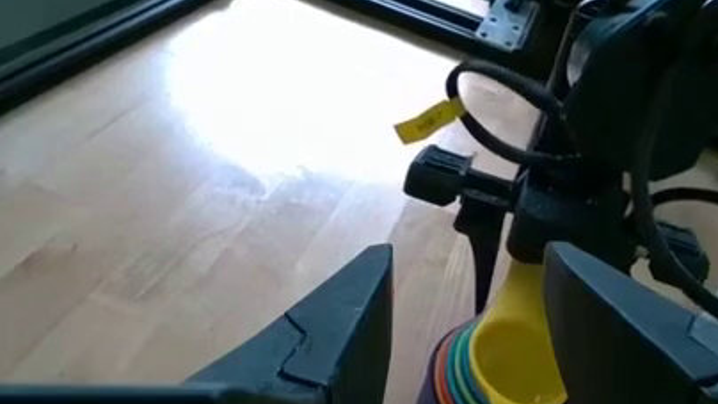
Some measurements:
Between pixel <686, 31> and the measuring cups at <498, 390>, the lens is nearest to pixel <686, 31>.
Pixel <89, 79> appears at a camera distance of 50.8cm.
The direct distance between the measuring cups at <498, 390> and pixel <89, 79> works out to 42.4cm.
In the real scene, pixel <573, 355> and pixel <182, 347> are separated by 29.0cm, point to point.
Along the optical axis, pixel <230, 52> lies beyond pixel <573, 355> by 49.1cm.
